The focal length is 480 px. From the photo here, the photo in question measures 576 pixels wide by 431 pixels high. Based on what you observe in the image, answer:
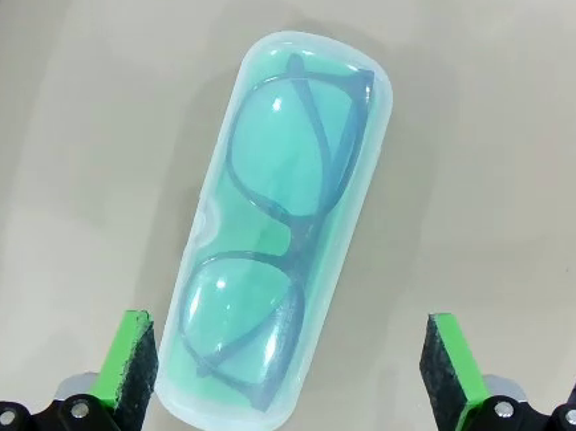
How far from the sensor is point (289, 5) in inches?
7.43

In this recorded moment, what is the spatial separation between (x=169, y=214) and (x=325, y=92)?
8.1cm

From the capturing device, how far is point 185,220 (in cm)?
19.7

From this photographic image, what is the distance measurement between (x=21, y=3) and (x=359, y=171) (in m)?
0.16

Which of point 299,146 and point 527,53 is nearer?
point 299,146

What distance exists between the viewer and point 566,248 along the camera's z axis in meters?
0.23

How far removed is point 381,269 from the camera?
212 millimetres

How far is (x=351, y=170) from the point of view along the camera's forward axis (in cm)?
18.5

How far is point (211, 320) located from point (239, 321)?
0.037 feet

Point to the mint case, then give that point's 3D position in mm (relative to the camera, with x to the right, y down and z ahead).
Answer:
(282, 234), at (-2, 7, 183)

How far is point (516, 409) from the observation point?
90mm

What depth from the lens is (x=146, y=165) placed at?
19.1 cm

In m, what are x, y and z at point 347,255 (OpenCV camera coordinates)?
(0.026, 0.017, 0.208)

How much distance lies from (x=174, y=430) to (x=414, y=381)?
0.12m

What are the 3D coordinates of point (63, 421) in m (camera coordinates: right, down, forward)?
(-0.047, 0.043, 0.086)

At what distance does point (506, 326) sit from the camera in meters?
0.23

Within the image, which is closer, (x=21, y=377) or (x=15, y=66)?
(x=15, y=66)

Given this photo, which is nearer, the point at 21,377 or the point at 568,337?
the point at 21,377

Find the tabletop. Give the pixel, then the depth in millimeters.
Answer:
(37, 202), 187 millimeters
